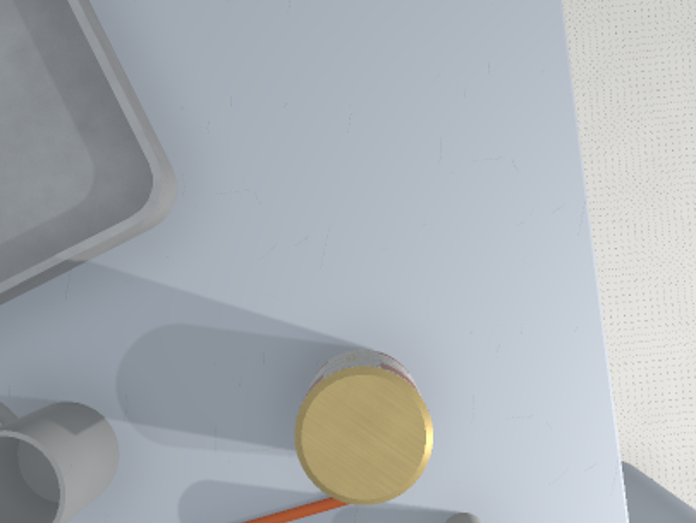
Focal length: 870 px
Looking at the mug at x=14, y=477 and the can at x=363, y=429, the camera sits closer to the can.
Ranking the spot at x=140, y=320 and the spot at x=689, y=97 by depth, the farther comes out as the spot at x=689, y=97.
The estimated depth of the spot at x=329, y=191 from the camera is 569 millimeters.
